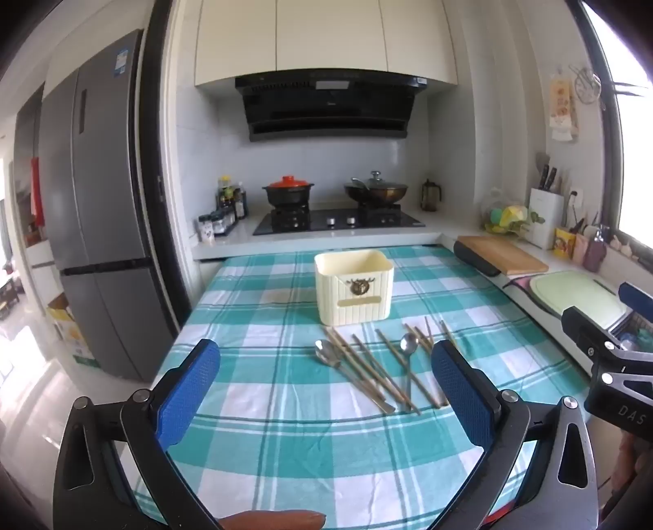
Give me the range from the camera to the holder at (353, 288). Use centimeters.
50.8 cm
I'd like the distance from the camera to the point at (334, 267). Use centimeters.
61.0 cm
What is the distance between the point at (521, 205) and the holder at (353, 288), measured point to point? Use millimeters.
930 mm
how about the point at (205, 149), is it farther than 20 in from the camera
yes
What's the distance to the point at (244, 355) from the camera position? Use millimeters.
462 mm
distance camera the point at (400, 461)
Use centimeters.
25.0 cm
